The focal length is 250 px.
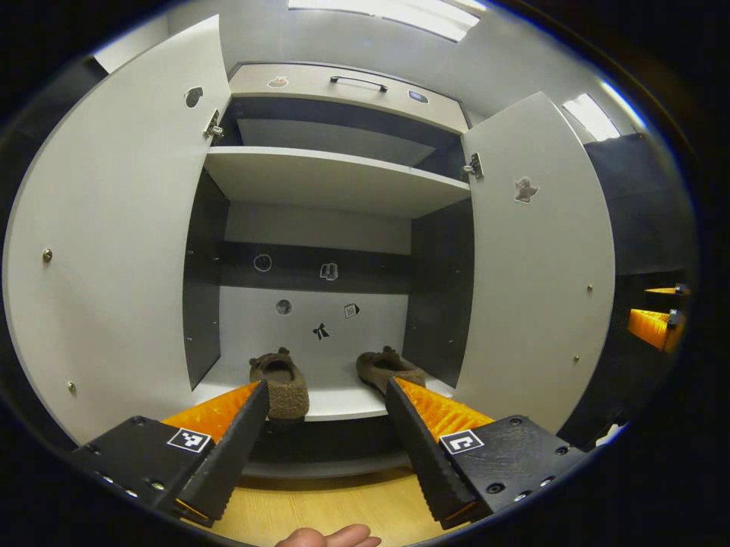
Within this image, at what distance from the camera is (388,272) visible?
64.9 cm

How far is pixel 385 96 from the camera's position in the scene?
0.39 m

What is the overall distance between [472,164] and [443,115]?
17.4 centimetres

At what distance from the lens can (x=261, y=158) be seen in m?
0.33

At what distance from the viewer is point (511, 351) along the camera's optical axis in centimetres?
30.8

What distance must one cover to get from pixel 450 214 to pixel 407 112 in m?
0.28

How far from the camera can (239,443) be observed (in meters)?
0.08

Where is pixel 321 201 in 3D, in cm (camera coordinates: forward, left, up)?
(54.8, 10.1, 19.5)

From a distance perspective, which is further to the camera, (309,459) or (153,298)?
(309,459)

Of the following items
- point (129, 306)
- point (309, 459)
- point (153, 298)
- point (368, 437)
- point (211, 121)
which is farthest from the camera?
point (368, 437)

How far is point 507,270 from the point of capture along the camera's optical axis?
34.3 cm

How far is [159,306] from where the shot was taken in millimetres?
196

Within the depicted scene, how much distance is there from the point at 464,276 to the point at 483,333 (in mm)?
135

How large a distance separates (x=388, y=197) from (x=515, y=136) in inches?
12.51

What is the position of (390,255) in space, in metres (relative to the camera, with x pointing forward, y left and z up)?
(0.654, -0.070, 0.055)

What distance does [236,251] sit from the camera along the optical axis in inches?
20.50

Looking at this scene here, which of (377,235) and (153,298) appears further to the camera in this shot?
(377,235)

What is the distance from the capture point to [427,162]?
1.880 feet

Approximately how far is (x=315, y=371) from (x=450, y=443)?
0.49m

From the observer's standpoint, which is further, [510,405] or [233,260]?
[233,260]

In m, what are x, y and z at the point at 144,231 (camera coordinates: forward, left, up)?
(0.158, 0.209, 0.049)

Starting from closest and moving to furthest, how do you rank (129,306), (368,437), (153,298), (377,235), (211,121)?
(129,306), (153,298), (211,121), (368,437), (377,235)

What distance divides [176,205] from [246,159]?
161 millimetres
